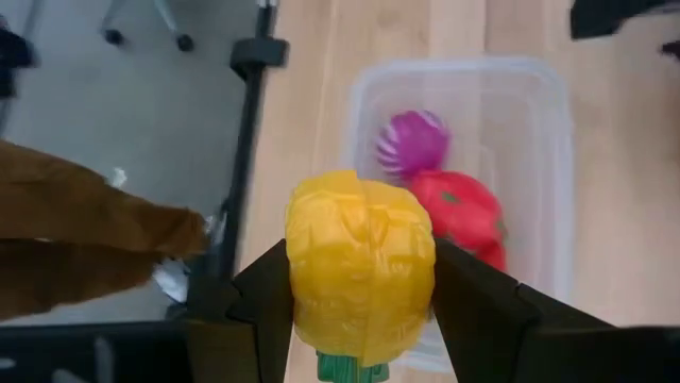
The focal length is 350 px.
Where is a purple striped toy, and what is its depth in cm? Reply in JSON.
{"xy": [410, 144], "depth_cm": 23.7}
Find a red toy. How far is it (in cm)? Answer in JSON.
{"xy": [458, 209], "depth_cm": 21.7}
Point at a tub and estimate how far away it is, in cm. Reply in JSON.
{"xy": [466, 65], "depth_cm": 20.8}
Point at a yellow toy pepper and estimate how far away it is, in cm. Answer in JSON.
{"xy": [361, 265], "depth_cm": 8.2}
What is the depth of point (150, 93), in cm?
136.8
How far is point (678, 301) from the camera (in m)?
0.22
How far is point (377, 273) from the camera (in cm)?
8.3
